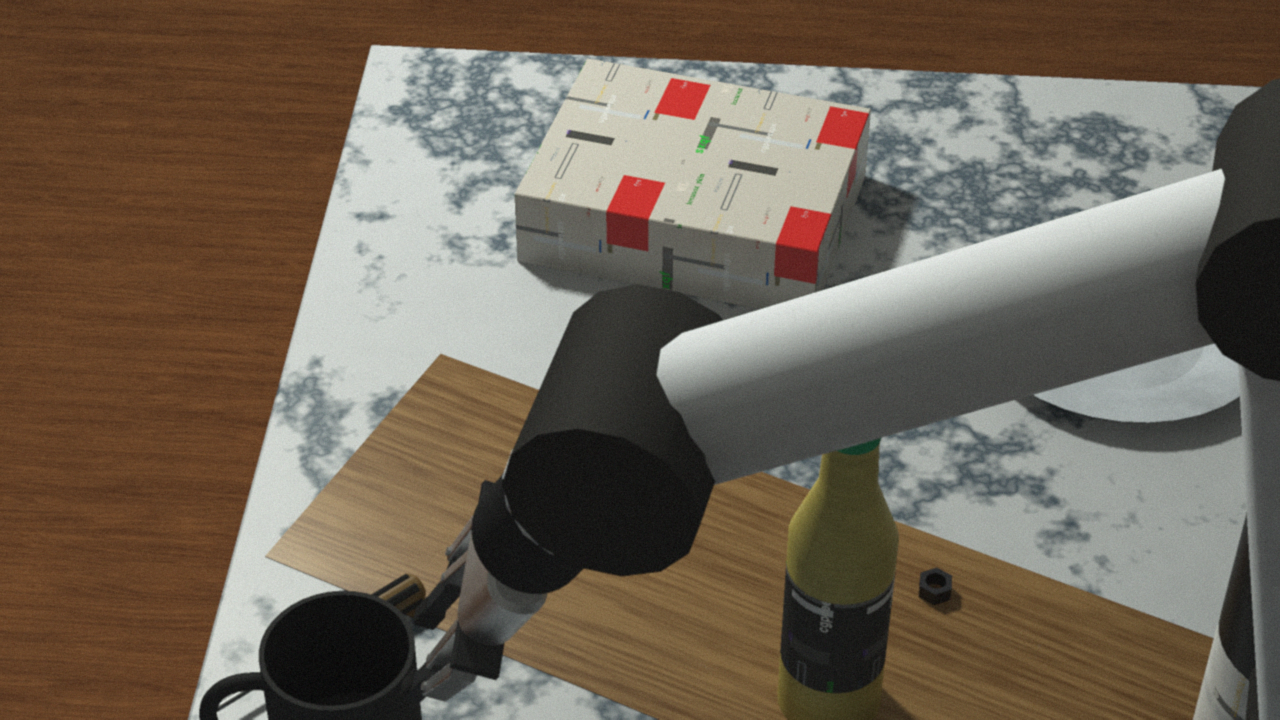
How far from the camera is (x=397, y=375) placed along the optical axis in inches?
62.14

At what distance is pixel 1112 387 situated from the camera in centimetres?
156.7

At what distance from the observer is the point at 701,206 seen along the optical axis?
161.3 centimetres

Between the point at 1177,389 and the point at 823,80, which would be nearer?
the point at 1177,389

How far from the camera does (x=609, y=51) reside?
326.8 cm

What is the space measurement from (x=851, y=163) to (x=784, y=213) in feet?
0.252

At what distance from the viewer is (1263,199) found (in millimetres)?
875

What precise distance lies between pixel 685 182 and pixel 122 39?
184.2 cm

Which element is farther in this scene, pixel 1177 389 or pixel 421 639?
pixel 1177 389

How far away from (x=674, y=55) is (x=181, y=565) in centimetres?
109.3

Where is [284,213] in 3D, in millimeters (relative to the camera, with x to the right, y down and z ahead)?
(-451, -186, 3006)

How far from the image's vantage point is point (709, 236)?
1.598 meters

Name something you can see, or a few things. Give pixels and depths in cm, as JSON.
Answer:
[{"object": "box", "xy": [693, 186], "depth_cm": 162.9}]

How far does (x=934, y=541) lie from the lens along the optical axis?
1469mm

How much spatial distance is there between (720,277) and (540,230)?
0.130 m

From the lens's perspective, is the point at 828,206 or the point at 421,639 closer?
the point at 421,639

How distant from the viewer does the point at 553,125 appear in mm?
1679

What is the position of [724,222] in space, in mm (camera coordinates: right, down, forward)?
(57, -93, 1601)
